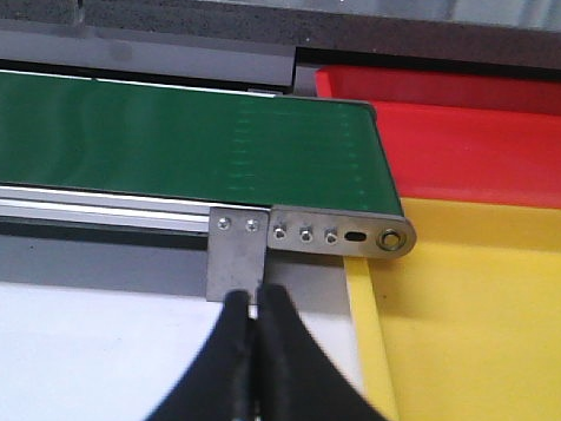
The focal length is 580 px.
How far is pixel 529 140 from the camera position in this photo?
576 millimetres

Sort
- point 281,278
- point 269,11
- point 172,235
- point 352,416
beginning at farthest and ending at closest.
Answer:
point 269,11, point 281,278, point 172,235, point 352,416

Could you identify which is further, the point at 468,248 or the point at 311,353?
the point at 468,248

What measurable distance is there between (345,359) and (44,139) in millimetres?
225

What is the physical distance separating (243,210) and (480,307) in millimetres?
163

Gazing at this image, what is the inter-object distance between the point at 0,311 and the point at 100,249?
74 millimetres

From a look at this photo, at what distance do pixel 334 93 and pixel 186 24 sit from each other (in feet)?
0.56

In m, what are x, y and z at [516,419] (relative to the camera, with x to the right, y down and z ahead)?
(0.118, 0.104, 0.306)

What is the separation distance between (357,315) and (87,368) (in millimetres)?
146

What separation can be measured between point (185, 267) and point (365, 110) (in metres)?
0.18

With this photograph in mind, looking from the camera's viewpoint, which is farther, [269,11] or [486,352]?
[269,11]

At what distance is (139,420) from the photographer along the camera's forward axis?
286 millimetres

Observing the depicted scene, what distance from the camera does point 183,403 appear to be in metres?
0.07

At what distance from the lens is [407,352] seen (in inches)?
13.18

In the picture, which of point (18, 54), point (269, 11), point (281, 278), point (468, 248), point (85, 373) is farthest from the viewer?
point (18, 54)

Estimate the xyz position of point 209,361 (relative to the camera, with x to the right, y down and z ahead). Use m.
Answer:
(-0.010, 0.022, 0.086)

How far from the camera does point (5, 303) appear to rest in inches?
13.27

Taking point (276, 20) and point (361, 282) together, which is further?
point (276, 20)

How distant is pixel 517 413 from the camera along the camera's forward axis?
30.9 centimetres

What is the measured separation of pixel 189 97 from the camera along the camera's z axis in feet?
1.41

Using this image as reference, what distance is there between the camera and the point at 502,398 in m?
0.32

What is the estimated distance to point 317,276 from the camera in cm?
38.3

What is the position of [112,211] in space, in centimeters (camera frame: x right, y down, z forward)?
(-9.3, 0.1, 31.9)
